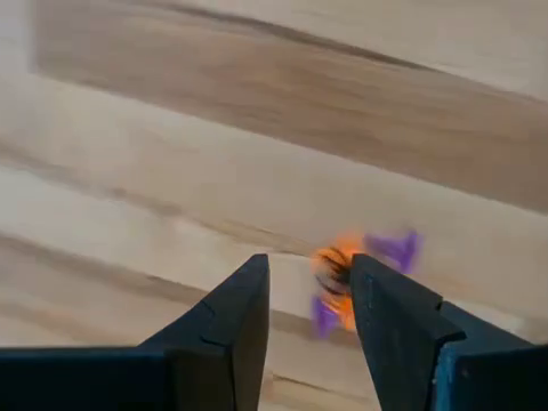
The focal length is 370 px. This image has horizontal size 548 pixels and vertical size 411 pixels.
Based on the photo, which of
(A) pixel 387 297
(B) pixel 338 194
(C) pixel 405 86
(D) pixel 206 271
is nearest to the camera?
(A) pixel 387 297

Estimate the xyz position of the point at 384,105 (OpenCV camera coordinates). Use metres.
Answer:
(0.047, -0.042, 0.157)

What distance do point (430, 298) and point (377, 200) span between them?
102mm

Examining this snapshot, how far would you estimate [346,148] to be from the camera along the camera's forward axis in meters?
0.166

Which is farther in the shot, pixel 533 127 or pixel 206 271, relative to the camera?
pixel 206 271

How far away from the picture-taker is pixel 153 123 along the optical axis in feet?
0.563

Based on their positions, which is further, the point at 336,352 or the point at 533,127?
the point at 336,352

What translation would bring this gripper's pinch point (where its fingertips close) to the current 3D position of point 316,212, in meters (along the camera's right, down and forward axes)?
(0.008, -0.015, 0.071)

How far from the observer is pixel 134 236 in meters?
0.197

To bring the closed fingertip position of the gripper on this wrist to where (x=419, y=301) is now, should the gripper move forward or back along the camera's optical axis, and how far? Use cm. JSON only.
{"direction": "back", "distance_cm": 3.6}

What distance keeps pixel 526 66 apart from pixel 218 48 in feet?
0.410

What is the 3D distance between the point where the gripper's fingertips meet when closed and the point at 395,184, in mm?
80

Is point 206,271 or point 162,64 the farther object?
point 206,271

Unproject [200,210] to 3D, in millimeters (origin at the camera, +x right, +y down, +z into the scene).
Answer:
(-37, 3, 186)

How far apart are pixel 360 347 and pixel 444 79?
0.146 metres

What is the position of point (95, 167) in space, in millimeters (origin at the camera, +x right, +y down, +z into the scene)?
(-88, -19, 183)

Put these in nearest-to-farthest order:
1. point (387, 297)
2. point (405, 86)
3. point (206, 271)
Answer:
point (387, 297) → point (405, 86) → point (206, 271)

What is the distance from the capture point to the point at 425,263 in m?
0.184

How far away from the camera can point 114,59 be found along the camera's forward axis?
0.162 metres

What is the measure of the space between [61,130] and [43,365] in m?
0.172

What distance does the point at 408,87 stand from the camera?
153 millimetres

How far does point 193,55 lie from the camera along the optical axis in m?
0.158

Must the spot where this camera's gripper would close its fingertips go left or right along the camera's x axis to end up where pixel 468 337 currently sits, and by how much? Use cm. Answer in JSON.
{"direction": "right", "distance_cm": 1.9}

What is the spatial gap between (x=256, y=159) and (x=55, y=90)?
3.82 inches

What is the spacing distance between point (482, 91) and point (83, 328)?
0.247m

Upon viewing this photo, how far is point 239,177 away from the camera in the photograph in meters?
0.177

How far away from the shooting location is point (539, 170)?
16.0 cm
